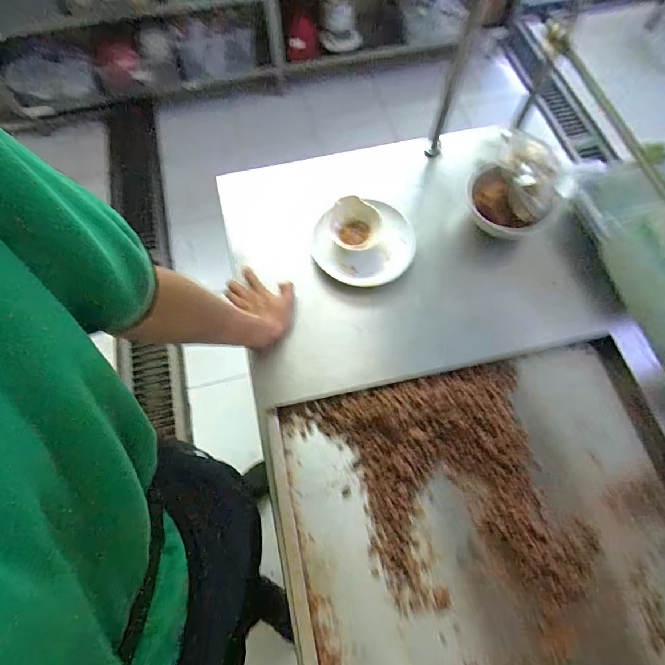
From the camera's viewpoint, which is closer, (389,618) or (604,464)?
(389,618)

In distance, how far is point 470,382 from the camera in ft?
2.122

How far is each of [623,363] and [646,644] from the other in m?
0.410

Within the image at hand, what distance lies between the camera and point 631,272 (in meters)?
1.060

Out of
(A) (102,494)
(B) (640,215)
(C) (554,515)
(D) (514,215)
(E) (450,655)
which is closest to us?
(A) (102,494)

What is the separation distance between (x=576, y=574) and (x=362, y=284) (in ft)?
1.821

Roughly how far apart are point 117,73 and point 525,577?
2233mm

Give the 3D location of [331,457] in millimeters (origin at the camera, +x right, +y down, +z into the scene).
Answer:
(-2, 200, 619)

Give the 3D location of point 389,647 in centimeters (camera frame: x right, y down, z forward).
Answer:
(7.8, 42.7, 52.4)

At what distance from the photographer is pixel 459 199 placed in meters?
0.812

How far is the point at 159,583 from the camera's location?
0.375m

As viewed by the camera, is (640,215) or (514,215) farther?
(640,215)

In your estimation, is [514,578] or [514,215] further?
[514,215]

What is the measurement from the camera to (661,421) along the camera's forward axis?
0.645 meters

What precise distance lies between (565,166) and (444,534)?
2.240 ft

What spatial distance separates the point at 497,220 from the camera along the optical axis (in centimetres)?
75.6

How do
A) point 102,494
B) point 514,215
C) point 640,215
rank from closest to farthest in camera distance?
point 102,494 < point 514,215 < point 640,215

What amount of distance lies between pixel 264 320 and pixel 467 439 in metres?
0.376

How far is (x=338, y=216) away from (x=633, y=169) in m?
0.681

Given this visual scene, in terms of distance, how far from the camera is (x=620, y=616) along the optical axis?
550mm

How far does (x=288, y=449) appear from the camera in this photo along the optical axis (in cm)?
62.3

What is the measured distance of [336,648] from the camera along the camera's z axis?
1.716 ft

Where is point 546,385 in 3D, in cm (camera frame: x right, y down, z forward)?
(37.1, 9.3, 67.1)
